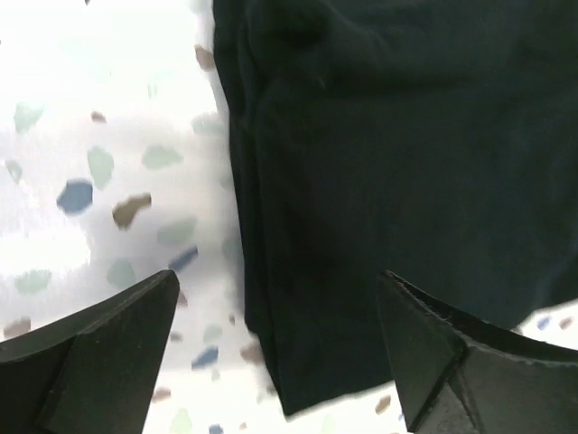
Query: Does the spot at pixel <317, 131> or the spot at pixel <110, 122> sit farther from the camera?
Result: The spot at pixel <317, 131>
Query: What's the distance from my viewpoint to the spot at pixel <214, 71>? (in inches)
Result: Around 6.1 inches
Query: Tell me how far it is between the spot at pixel <228, 41> and the spot at pixel <400, 341>. (in inches)
Result: Around 5.5 inches
Query: I'd like the distance from the camera to the spot at pixel <400, 341>. (in inches)
Result: Around 4.6 inches
Query: Tell me the distance from the camera to the spot at pixel <228, 41>. (in inches)
Result: Around 6.0 inches
Query: Which is nearest the camera out of the spot at pixel <219, 151> and the spot at pixel <368, 279>?
Result: The spot at pixel <219, 151>
Query: How far apart are the spot at pixel <219, 151> and the spot at pixel <317, 131> in real space, point to point? (in inches)
Result: Around 1.9 inches
